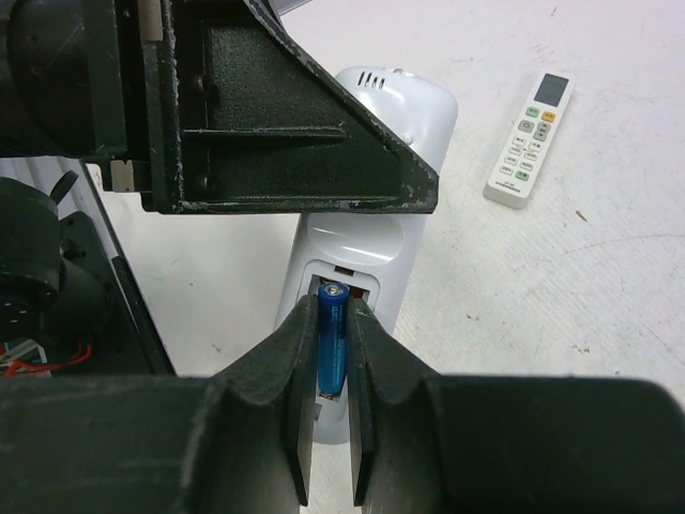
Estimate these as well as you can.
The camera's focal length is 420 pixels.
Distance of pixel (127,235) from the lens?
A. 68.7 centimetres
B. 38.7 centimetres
B.
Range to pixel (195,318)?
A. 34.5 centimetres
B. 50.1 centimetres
A.
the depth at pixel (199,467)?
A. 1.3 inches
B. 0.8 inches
A.
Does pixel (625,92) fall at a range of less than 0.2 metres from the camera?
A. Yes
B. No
B.
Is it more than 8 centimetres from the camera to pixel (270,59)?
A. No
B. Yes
B.
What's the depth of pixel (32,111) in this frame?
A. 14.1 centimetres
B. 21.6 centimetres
A.
